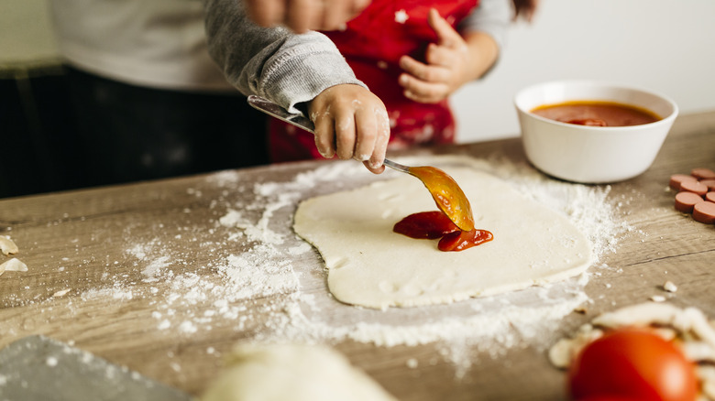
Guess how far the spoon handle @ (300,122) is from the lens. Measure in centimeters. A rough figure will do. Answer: 57 centimeters.
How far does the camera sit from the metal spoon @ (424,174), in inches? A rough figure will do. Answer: 23 inches.
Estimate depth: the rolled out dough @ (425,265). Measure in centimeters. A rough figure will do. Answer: 55 centimeters.
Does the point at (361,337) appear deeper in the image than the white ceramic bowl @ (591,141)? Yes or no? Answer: No.
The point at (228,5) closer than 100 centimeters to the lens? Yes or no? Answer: Yes.
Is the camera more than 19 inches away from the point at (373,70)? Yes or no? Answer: Yes.
